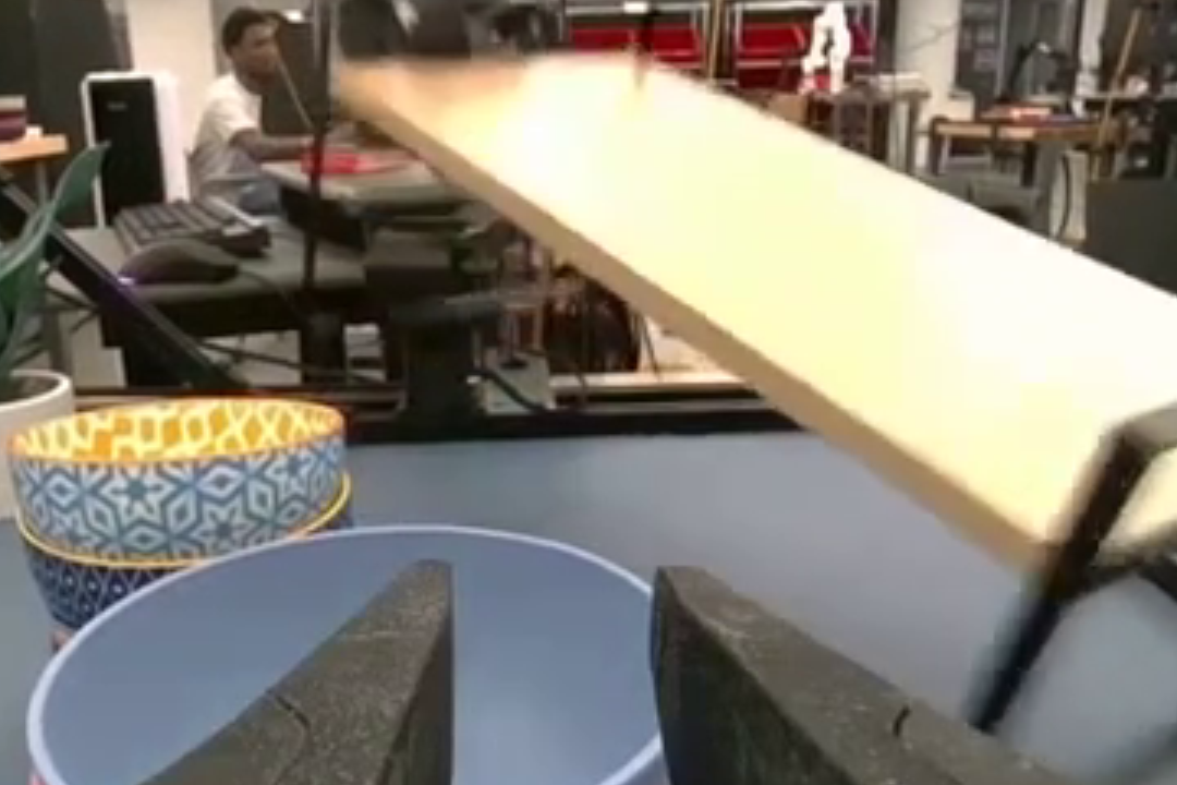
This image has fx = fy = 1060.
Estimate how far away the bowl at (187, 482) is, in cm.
35.3
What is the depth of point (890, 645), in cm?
49.9
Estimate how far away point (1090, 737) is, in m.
0.42
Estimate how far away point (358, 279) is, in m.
1.15
